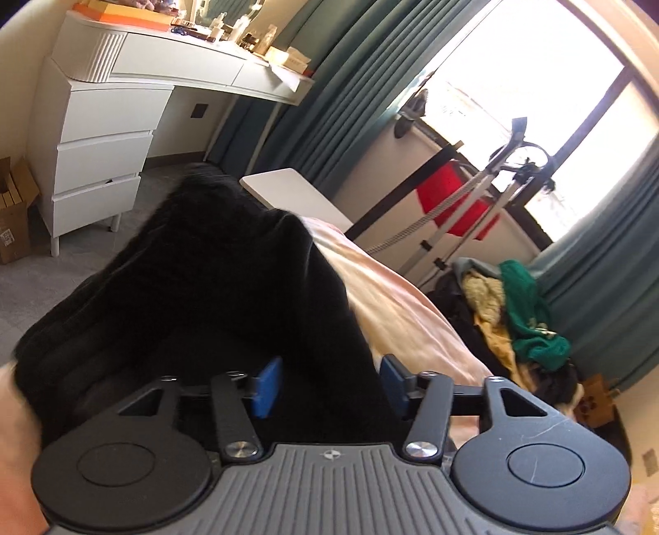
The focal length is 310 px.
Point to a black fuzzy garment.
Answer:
[197,288]

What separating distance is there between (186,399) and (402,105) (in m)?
1.65

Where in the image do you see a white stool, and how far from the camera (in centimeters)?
(297, 196), 109.1 centimeters

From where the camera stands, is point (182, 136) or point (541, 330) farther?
point (182, 136)

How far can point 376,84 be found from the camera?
127.2 cm

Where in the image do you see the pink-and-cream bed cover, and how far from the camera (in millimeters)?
(395, 304), 445 millimeters

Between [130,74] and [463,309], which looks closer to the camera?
[130,74]

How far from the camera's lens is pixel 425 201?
1.16m

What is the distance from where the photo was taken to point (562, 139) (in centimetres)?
116.8

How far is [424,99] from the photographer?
1382 millimetres

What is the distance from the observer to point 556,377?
3.440 feet

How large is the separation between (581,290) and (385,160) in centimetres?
127.4

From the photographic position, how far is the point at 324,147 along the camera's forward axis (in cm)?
149.6

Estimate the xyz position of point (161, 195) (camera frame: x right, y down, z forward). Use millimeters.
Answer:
(-807, -437, 1270)

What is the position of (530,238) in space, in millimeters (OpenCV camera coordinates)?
(1085, -260, 1388)

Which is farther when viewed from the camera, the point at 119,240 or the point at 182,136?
the point at 182,136

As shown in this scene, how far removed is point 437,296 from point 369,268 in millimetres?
947

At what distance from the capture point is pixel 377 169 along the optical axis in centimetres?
153.4

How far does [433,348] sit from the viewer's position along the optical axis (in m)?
0.44

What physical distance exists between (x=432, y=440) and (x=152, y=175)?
168.1cm
